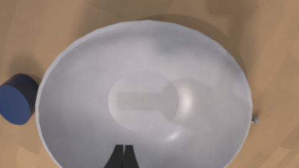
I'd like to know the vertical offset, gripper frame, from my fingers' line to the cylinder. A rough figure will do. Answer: Jog 1 cm up.
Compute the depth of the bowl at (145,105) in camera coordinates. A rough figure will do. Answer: It's about 21 cm away.
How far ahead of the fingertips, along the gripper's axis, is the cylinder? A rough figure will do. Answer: It's 5 cm.
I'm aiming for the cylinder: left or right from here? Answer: Pretty sure it's left.
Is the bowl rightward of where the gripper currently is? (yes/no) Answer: Yes.
